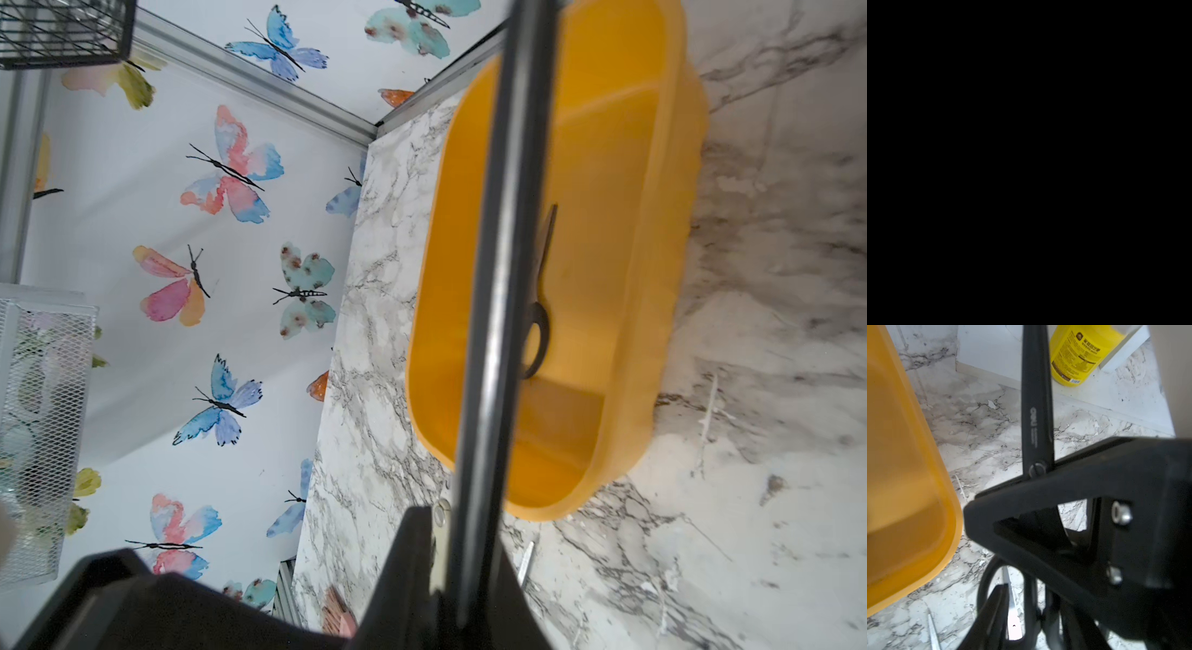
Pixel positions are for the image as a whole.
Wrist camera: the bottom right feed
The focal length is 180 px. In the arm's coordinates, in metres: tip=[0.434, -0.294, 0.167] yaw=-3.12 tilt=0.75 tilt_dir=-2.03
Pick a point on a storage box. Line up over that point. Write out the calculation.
Storage box: pixel (869, 409)
Going straight down, the gripper lands at: (1032, 592)
Offset right in the picture ≈ -0.133 m
Offset up in the picture ≈ 0.150 m
Picture right, in the arm's axes = (cos(yaw), sin(yaw)) = (cos(-3.12), sin(-3.12)) = (-1.000, -0.022)
Picture up, in the arm's axes = (-sin(yaw), cos(yaw)) = (0.022, -1.000)
Move = offset right × picture right + offset up × picture up = -0.133 × (-1.000, -0.022) + 0.150 × (0.022, -1.000) = (0.136, -0.147) m
New position = tip + move = (0.434, -0.294) + (0.136, -0.147) = (0.570, -0.441) m
Length of the move = √(0.136² + (-0.147)²) = 0.200 m
Lined up before the move (within 0.02 m)? 0.200 ≥ 0.02, so no
